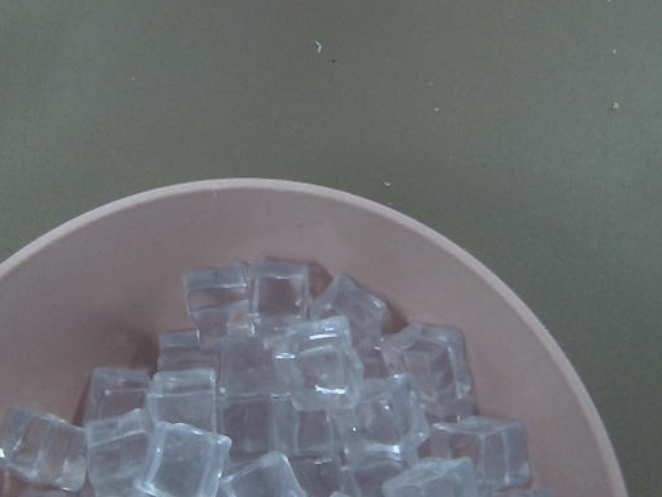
Operator: Give the pixel coordinates of any ice.
Robot: (x=315, y=378)
Operator: Which of point (x=588, y=53) and point (x=69, y=212) is at the greater distance from the camera?
Robot: I think point (x=588, y=53).
